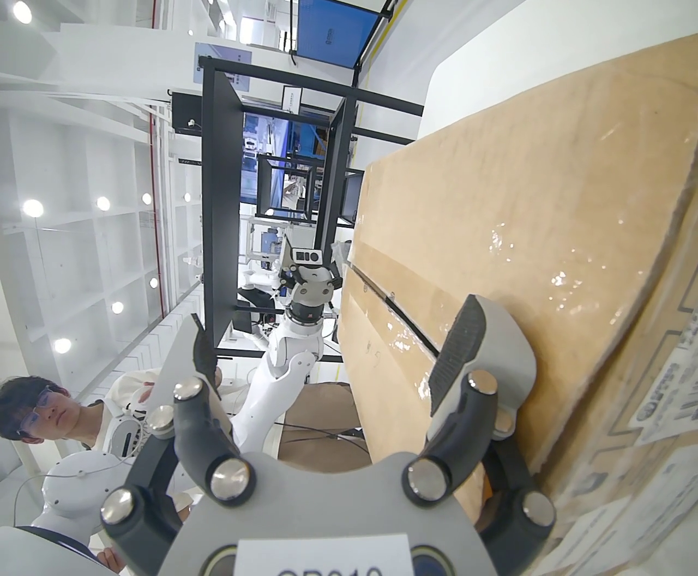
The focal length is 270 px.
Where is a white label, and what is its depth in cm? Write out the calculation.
Position in the image: (367, 555)
Edge pixels: (236, 555), (410, 555)
Size in pixels = 410 - 236 = 174 px
True size ≈ 3.3 cm
Distance = focal length × true size / size in pixels = 270 × 3.3 / 174 = 5.1 cm
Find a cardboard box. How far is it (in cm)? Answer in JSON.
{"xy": [556, 204], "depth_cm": 7.3}
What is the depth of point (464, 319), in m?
0.089
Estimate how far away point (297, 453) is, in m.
0.781
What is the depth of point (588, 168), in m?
0.064
